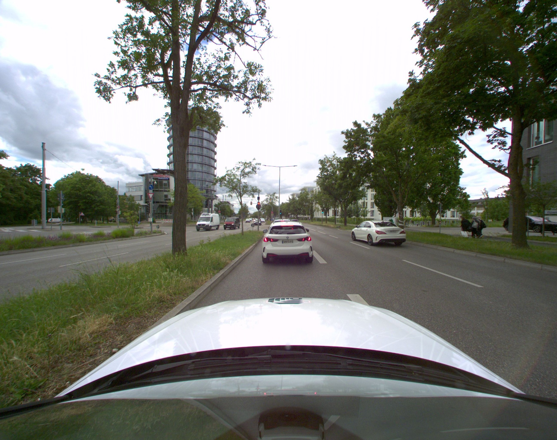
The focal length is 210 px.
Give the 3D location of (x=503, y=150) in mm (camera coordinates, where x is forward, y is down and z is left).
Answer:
(8296, -2668, -8812)

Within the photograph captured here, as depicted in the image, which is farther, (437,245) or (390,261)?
(437,245)

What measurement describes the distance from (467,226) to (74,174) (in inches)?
2950

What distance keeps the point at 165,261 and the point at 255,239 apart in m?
8.49

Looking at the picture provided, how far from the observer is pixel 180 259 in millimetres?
5880

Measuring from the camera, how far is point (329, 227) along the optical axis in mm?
32609

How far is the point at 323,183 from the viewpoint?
110 ft

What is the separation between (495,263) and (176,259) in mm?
10133

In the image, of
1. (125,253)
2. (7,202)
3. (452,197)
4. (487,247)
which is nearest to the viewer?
(487,247)

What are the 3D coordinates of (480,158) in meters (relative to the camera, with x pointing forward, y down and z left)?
(9.49, -2.69, -9.00)

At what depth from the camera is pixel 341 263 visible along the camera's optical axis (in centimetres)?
720

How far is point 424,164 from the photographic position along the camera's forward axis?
49.6 ft

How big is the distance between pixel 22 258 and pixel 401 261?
1594 centimetres

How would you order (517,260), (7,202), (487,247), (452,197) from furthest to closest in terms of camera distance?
1. (7,202)
2. (452,197)
3. (487,247)
4. (517,260)

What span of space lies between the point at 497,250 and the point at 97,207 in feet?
213

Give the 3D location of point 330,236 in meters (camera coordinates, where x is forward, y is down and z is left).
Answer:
(17.67, 1.51, -4.05)

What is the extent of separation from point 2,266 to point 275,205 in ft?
200

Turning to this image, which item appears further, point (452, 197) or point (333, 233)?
point (452, 197)

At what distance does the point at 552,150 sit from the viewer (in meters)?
15.2

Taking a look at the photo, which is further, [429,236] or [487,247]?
[429,236]

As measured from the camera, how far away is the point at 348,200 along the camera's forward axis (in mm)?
32260

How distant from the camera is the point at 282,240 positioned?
6.95m

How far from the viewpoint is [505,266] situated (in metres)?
6.35
